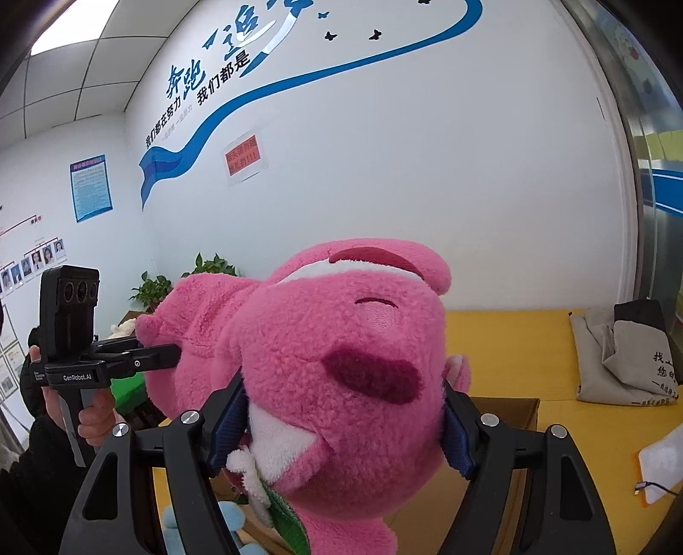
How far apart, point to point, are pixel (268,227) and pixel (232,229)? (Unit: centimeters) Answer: 25 centimeters
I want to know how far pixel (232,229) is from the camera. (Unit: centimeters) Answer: 119 centimeters
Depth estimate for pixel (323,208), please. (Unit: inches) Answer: 36 inches
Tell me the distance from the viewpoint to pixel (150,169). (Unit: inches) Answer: 56 inches
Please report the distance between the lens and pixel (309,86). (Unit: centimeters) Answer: 73 centimeters
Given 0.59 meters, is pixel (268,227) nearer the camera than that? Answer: no
